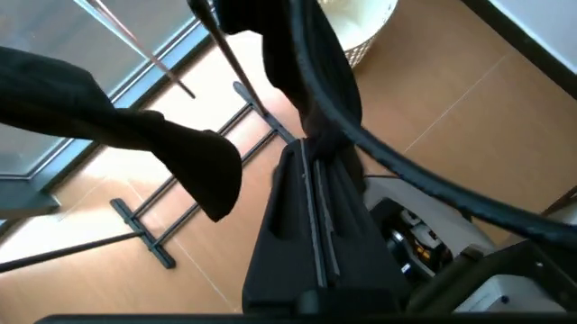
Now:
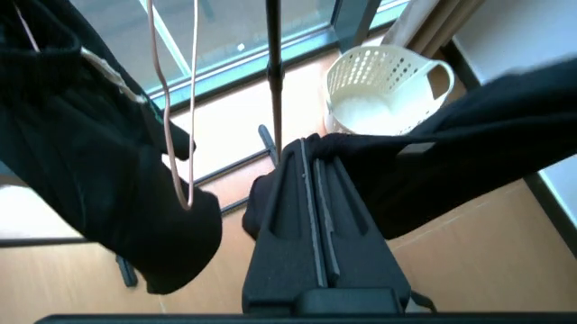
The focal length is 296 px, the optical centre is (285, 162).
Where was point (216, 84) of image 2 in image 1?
[177, 56]
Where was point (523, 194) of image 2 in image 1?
[514, 60]
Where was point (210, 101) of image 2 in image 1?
[178, 76]
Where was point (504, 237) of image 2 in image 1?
[504, 108]
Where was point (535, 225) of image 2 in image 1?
[533, 86]
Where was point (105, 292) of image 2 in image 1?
[151, 279]
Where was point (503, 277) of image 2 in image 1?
[512, 147]
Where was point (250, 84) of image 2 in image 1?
[210, 45]
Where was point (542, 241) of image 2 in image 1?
[544, 100]
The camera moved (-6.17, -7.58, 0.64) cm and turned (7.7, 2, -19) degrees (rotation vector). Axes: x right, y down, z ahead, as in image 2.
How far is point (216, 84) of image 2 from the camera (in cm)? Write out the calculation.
In image 1: (177, 56)
Lens distortion: small
Corrected for the turn = (177, 56) rotated by (-7.7, -2, 19) degrees = (203, 68)
Disparity in y = 68 - 84 = -16 px
Pixels from centre = 68 - 162 = -94 px
Depth = (focal length * move down - pixels from centre * move ahead) / disparity = (296 * (-7.58) - (-94) * 0.64) / (-16) = (-2243.68 - (-60.16)) / (-16) = -2183.52 / (-16) = 136.5 cm
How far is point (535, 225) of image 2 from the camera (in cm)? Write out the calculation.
In image 1: (533, 86)
Lens distortion: small
Corrected for the turn = (533, 86) rotated by (-7.7, -2, 19) degrees = (519, 207)
Disparity in y = 207 - 225 = -18 px
Pixels from centre = 207 - 162 = 45 px
Depth = (focal length * move down - pixels from centre * move ahead) / disparity = (296 * (-7.58) - 45 * 0.64) / (-18) = (-2243.68 - 28.8) / (-18) = -2272.48 / (-18) = 126.2 cm
